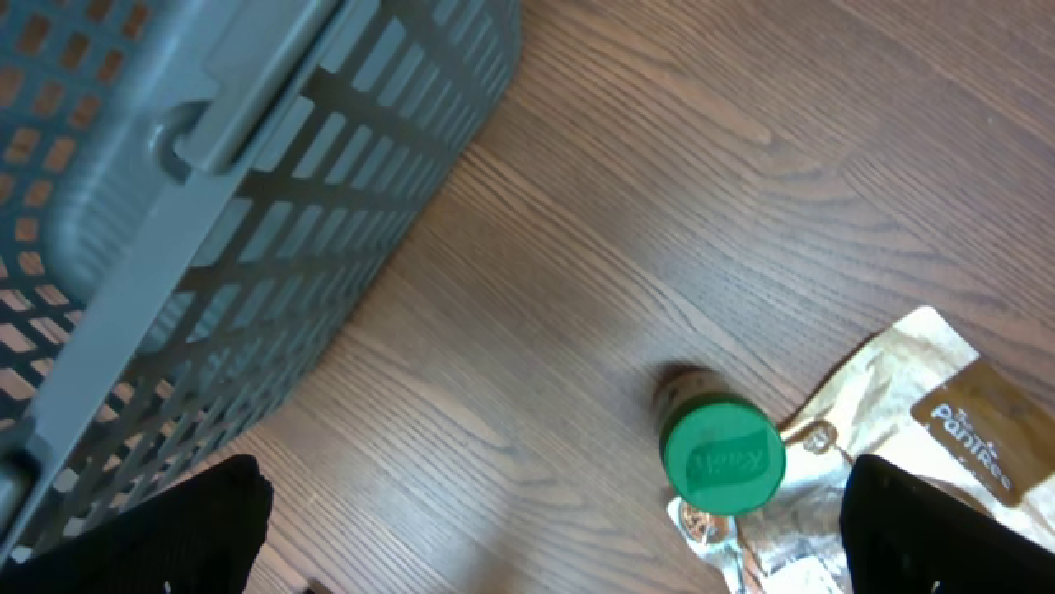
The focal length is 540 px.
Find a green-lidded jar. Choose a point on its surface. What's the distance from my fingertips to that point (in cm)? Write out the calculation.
Where the fingertips would meet: pixel (524, 488), depth ≈ 9.5 cm
Green-lidded jar: pixel (719, 438), depth ≈ 30.0 cm
Forward = object depth - fingertip depth = 30.0 - 9.5 = 20.5 cm
Right of the fingertips ≈ 10.8 cm
Down from the fingertips ≈ 4.4 cm
Distance = √(forward² + right² + down²) = √(20.5² + 10.8² + 4.4²) = 23.6 cm
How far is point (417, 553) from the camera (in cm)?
42.4
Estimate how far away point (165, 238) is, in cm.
12.6
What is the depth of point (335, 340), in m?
0.416
